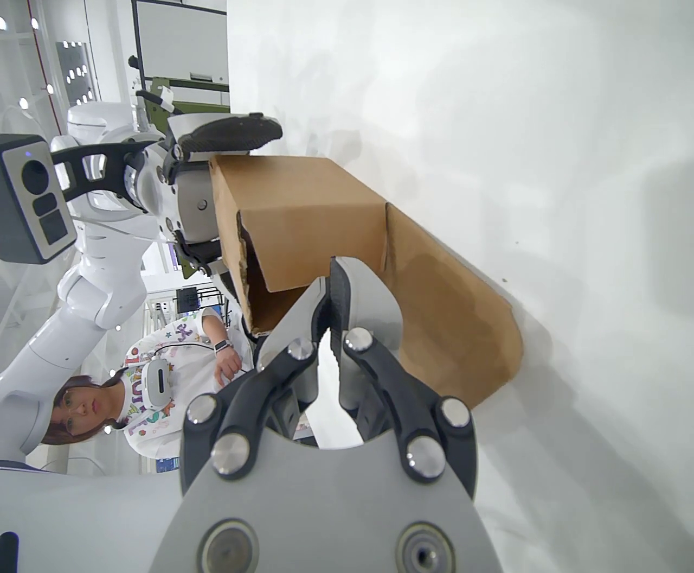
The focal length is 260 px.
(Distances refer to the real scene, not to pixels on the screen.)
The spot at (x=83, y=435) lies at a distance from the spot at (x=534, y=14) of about 115.8 cm.
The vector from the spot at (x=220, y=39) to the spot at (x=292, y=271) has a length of 141.1 cm.
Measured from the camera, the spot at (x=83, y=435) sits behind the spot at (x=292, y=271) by 53.2 cm.
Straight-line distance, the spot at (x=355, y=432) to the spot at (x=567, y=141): 27.4 cm.
